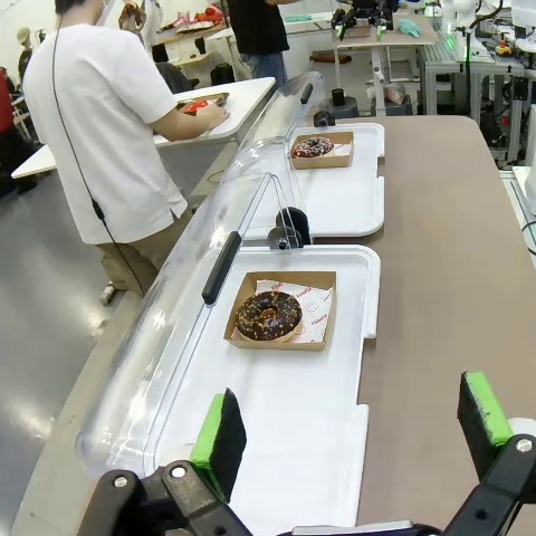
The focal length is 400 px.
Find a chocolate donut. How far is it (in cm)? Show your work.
Position in the image: (270, 315)
Opposite edges: (237, 316), (302, 316)
Apparent span = 302 - 237 = 65 px
Actual span ≈ 9.0 cm
Distance = focal length × actual span / apparent span = 400 × 9.0 / 65 = 55.4 cm
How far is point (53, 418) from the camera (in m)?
1.512
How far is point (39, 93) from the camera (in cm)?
72.8
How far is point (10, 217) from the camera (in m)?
3.120
